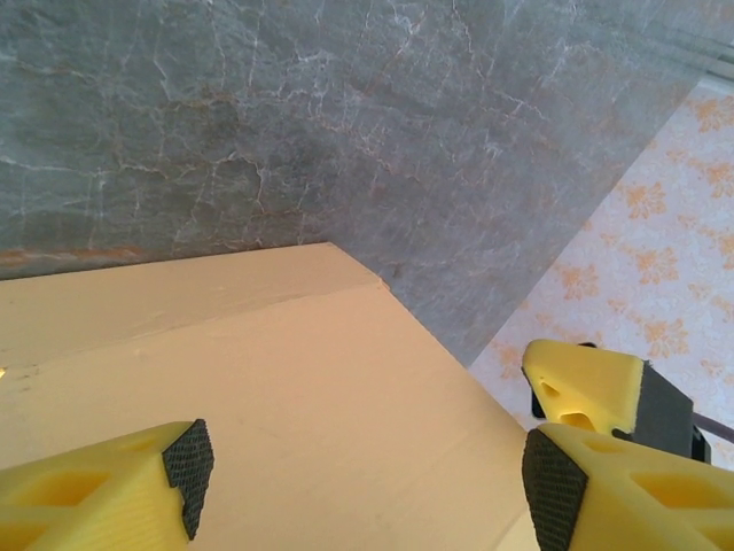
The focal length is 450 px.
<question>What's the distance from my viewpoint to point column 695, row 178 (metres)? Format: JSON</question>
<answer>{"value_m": 0.582}</answer>
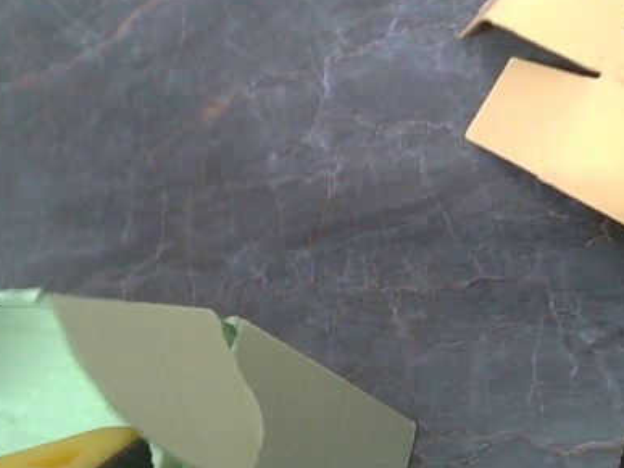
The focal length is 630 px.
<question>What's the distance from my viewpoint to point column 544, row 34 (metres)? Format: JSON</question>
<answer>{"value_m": 0.204}</answer>
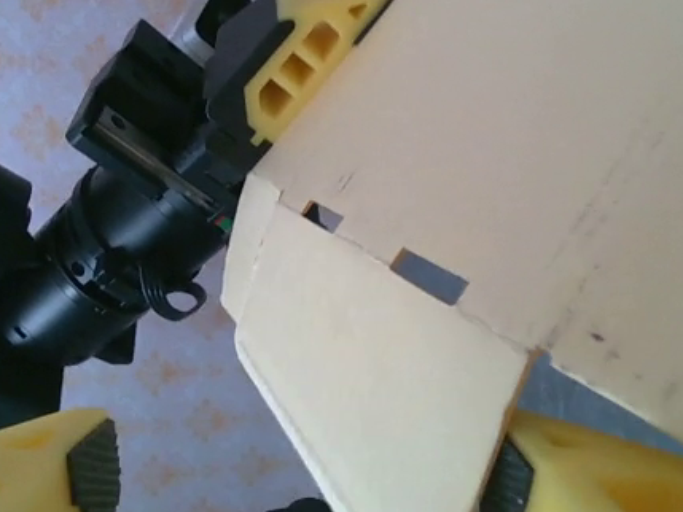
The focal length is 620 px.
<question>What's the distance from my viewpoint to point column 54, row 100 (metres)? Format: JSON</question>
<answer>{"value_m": 0.609}</answer>
